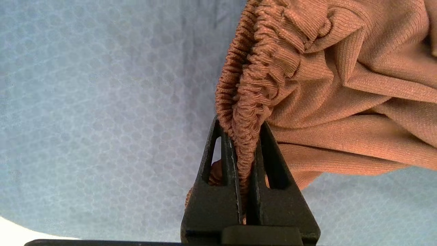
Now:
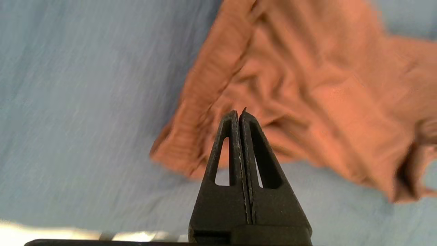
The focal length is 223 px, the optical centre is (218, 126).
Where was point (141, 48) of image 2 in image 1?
[144, 23]
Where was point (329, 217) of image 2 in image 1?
out of view
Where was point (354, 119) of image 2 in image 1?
out of view
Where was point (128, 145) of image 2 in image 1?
[148, 160]
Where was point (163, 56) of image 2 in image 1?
[177, 30]
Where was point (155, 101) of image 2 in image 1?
[175, 99]
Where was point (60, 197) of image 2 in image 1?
[85, 220]
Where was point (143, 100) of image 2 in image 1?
[158, 99]
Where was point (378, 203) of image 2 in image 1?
out of view
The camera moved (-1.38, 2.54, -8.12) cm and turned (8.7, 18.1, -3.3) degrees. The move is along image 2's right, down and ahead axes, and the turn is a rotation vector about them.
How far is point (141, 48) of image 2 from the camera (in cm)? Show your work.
Match in image 1: (144, 23)
Lens distortion: small
With the camera's turn undone = (144, 23) rotated by (-8.7, -18.1, 3.3) degrees = (68, 42)
Shift in x = 68 - 141 = -73 px
Pixels from centre = 68 - 218 = -150 px
Depth = (focal length · move right - pixels from centre · move ahead) / shift = (223 · (-1.38) - (-150) · (-8.12)) / (-73) = (-307.74 - 1218) / (-73) = -1525.74 / (-73) = 20.9 cm
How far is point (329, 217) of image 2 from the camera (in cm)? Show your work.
Match in image 1: out of view, so can't triangulate
Depth by eye ≈ 35.9 cm
